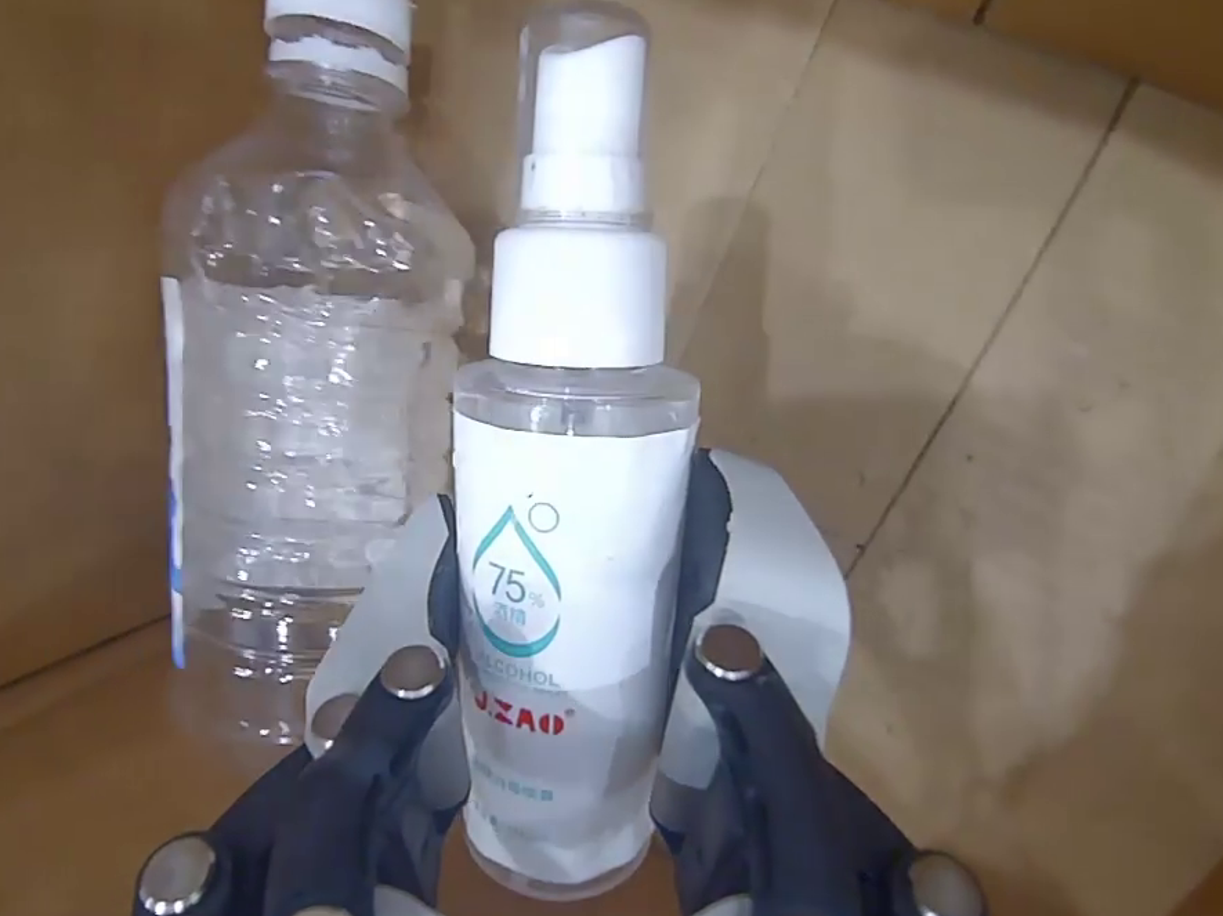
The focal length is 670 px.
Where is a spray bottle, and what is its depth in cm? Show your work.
Pixel: (575, 427)
Edges: (453, 447), (690, 453)
Apparent size = √((690 - 453)² + (453 - 447)²) = 237 px
True size ≈ 3.3 cm
Depth = focal length × true size / apparent size = 670 × 3.3 / 237 = 9.3 cm
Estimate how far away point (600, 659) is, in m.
0.098
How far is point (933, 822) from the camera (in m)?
0.164
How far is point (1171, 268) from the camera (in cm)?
12.3
